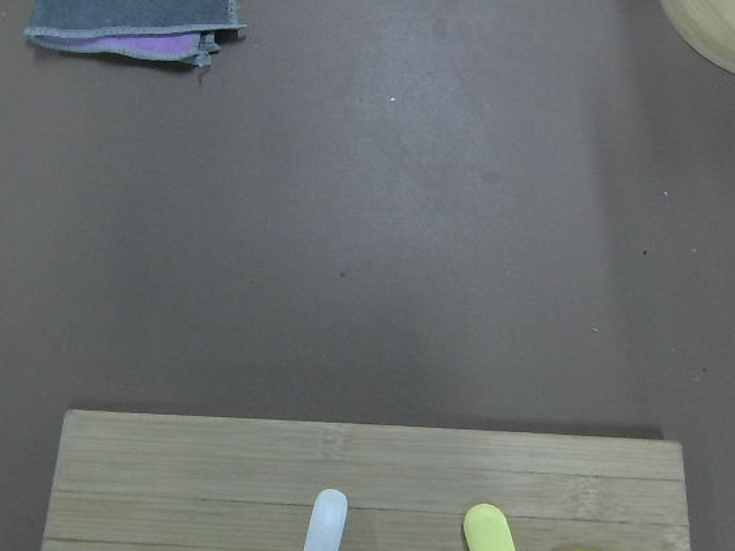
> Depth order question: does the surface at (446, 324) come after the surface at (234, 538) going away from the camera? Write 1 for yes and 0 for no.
1
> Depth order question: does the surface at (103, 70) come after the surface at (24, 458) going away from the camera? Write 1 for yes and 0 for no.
1
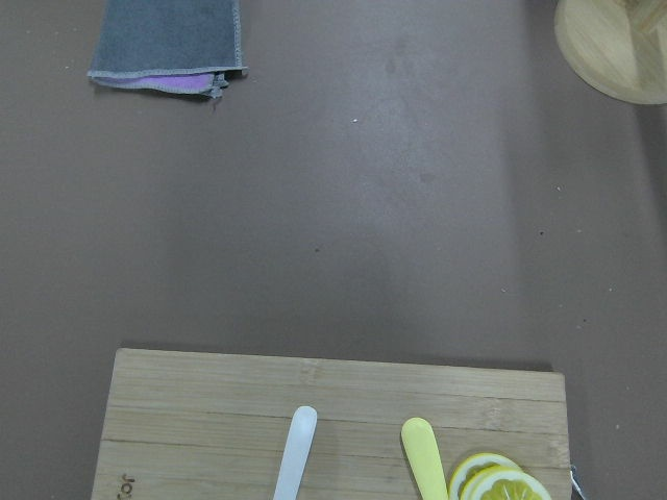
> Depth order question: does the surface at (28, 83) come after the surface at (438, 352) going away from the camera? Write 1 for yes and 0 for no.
1
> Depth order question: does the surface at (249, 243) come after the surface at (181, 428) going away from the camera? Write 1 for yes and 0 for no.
1
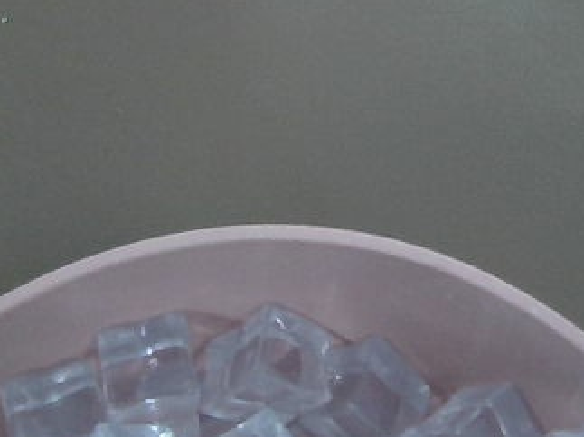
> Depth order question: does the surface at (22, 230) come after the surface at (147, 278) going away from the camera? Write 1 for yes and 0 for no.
1
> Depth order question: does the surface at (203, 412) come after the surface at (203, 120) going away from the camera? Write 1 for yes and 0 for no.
0
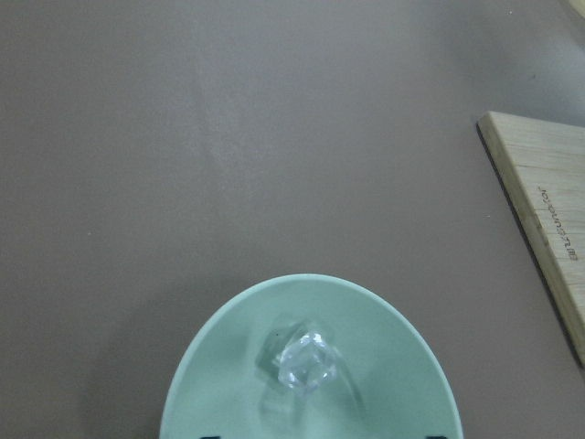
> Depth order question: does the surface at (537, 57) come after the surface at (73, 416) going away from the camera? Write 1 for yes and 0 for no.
1
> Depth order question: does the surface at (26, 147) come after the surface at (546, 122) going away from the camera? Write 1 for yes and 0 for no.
0
